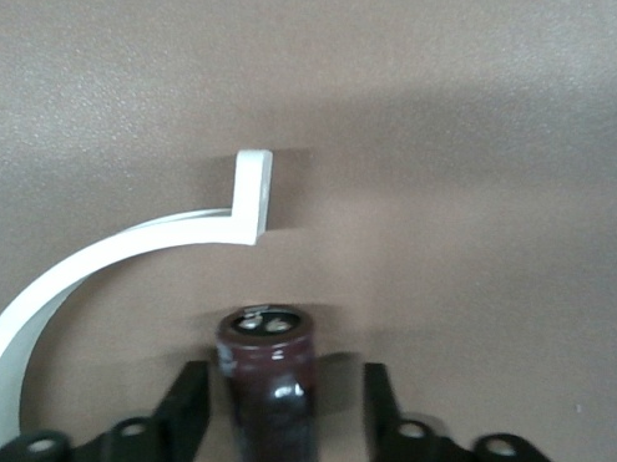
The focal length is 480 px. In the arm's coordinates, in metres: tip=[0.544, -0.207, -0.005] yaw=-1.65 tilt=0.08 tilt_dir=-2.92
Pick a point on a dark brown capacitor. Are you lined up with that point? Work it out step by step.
Dark brown capacitor: at (271, 404)
Spot straight below the gripper: (284, 404)
Gap right in the picture ≈ -0.002 m
Gap up in the picture ≈ 0.015 m
Picture right, in the arm's axes = (cos(yaw), sin(yaw)) = (cos(-1.65), sin(-1.65)) = (-0.079, -0.997)
Picture up, in the arm's axes = (-sin(yaw), cos(yaw)) = (0.997, -0.079)
Move = gap right * picture right + gap up * picture up = -0.002 * (-0.079, -0.997) + 0.015 * (0.997, -0.079) = (0.015, 0.001) m
New position = tip + move = (0.544, -0.207) + (0.015, 0.001) = (0.559, -0.206) m
Length of the move = sqrt(0.015^2 + 0.001^2) = 0.015 m
Lined up (within 0.02 m)? 0.015 < 0.02, so yes
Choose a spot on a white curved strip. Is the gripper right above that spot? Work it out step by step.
White curved strip: at (99, 260)
Spot straight below the gripper: (284, 404)
Gap right in the picture ≈ -0.048 m
Gap up in the picture ≈ 0.057 m
Picture right, in the arm's axes = (cos(yaw), sin(yaw)) = (cos(-1.65), sin(-1.65)) = (-0.079, -0.997)
Picture up, in the arm's axes = (-sin(yaw), cos(yaw)) = (0.997, -0.079)
Move = gap right * picture right + gap up * picture up = -0.048 * (-0.079, -0.997) + 0.057 * (0.997, -0.079) = (0.061, 0.043) m
New position = tip + move = (0.544, -0.207) + (0.061, 0.043) = (0.605, -0.164) m
Length of the move = sqrt(0.061^2 + 0.043^2) = 0.075 m
Lined up (within 0.02 m)? 0.075 >= 0.02, so no
